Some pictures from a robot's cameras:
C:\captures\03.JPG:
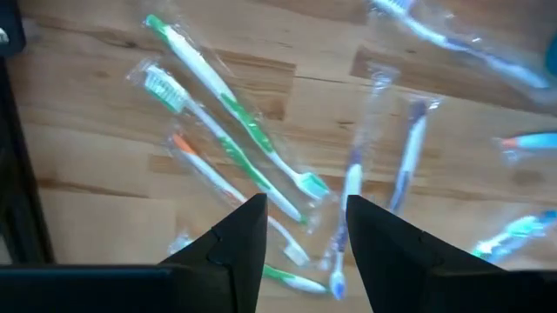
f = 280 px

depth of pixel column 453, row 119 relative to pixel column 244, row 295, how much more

166 mm.

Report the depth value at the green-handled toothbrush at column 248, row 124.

206 mm.

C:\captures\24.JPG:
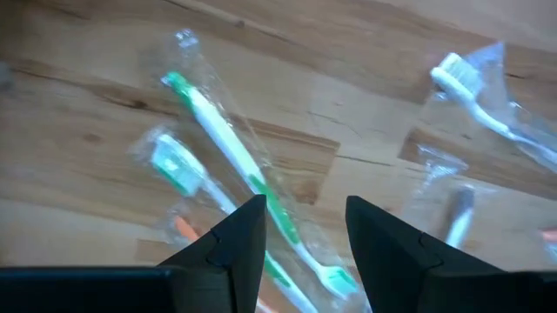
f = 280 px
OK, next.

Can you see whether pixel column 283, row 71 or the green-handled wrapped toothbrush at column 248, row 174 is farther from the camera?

The green-handled wrapped toothbrush at column 248, row 174.

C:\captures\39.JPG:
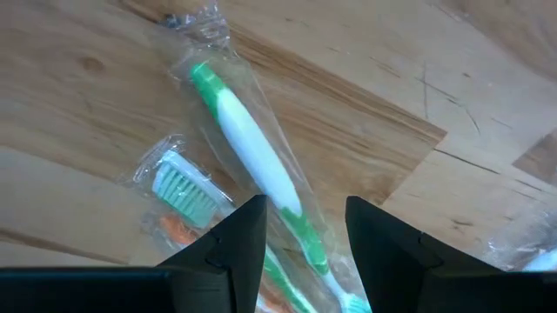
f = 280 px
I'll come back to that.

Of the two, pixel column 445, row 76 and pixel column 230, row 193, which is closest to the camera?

Pixel column 445, row 76.

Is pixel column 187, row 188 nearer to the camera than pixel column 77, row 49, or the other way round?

Pixel column 77, row 49.

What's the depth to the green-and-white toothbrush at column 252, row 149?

97 mm.

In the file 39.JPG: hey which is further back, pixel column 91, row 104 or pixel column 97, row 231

Pixel column 97, row 231.

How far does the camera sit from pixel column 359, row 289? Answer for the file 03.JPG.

350 mm.

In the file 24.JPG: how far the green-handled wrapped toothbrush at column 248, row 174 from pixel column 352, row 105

66 mm.

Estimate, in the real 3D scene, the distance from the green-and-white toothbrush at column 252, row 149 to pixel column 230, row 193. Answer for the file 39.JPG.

26 mm.

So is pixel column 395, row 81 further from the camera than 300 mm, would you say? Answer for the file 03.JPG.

No.

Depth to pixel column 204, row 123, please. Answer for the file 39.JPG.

96 mm.

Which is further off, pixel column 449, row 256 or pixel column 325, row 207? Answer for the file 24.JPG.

Pixel column 325, row 207.

